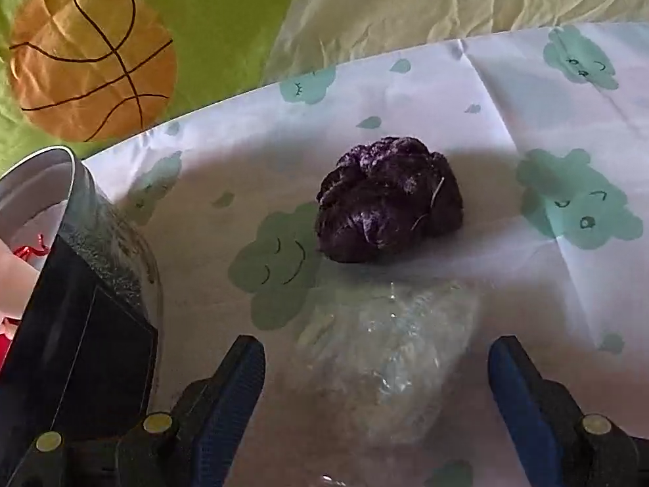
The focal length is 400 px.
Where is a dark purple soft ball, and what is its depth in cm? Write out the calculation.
Position in the image: (390, 199)
Endpoints: (316, 220), (455, 178)
Size in the image = sqrt((455 - 316)^2 + (220 - 178)^2) = 145 px
Physical size: about 5.3 cm
Distance from the camera = focal length * physical size / size in the image = 400 * 5.3 / 145 = 14.6 cm
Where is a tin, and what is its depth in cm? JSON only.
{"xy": [62, 311], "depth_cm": 10.2}
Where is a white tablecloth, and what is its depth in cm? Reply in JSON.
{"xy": [600, 114], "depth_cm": 18.0}
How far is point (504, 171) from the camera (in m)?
0.168
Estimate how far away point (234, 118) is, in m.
0.260
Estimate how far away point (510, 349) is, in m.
0.103
